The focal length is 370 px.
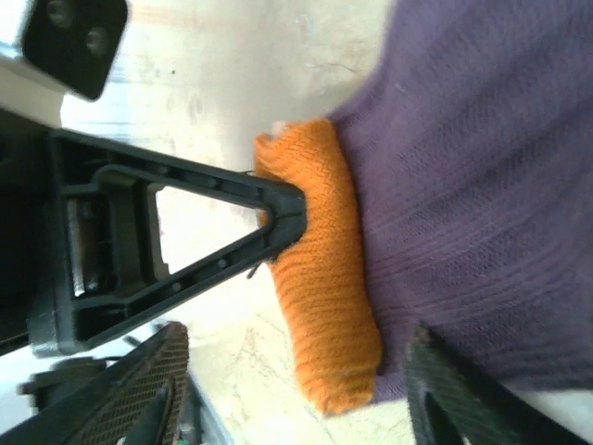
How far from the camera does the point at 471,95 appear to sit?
8.0cm

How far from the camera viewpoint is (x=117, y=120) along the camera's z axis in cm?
61.7

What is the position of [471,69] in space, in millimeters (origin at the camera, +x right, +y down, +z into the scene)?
(39, -33, 80)

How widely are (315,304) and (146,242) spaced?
0.208 feet

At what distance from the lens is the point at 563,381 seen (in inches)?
2.82

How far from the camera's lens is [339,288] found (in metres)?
0.104

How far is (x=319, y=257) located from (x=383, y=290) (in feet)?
0.069

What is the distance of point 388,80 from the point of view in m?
0.101

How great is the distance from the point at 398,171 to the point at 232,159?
0.131 m

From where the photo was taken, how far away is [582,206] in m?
0.066

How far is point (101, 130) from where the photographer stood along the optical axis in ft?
2.004

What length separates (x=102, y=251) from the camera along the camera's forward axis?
0.109 meters

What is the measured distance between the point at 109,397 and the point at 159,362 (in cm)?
1.9

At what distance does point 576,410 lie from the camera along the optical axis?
0.071 metres

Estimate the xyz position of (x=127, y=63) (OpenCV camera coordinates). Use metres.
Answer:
(-0.241, -0.226, 0.522)

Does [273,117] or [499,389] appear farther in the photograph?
[273,117]

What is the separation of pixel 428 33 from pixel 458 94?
1.9 cm

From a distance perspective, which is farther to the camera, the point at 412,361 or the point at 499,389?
the point at 412,361

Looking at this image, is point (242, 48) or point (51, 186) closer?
point (51, 186)

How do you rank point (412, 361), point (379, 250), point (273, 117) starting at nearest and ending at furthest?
point (412, 361) → point (379, 250) → point (273, 117)

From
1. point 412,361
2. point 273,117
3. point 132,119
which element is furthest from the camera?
point 132,119

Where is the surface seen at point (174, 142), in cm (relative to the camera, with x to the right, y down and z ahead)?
(-10.8, -7.0, 32.9)
